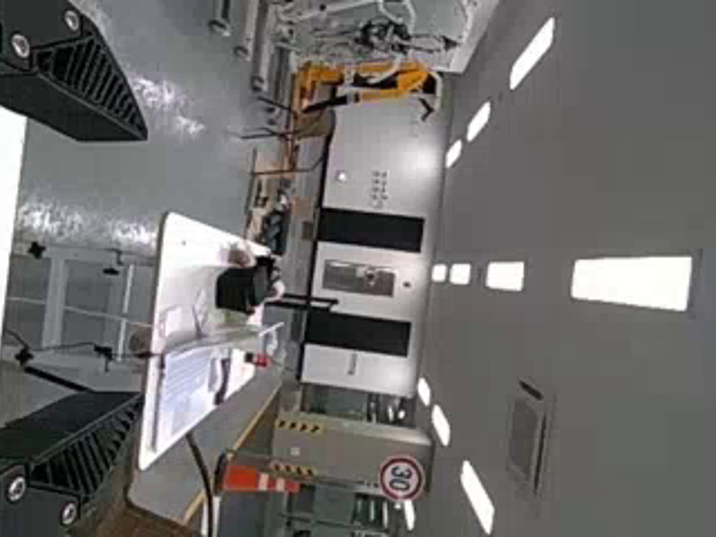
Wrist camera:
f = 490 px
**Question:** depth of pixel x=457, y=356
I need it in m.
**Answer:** About 6.85 metres from the camera.

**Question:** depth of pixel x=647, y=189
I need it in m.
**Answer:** About 2.92 metres from the camera.

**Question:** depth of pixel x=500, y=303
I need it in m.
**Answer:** About 5.32 metres from the camera.

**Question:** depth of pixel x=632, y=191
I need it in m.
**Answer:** About 3.09 metres from the camera.

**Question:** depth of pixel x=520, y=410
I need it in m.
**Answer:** About 4.39 metres from the camera.

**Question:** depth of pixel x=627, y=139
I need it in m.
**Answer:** About 3.20 metres from the camera.

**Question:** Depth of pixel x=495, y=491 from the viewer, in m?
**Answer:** Somewhere near 4.72 metres.

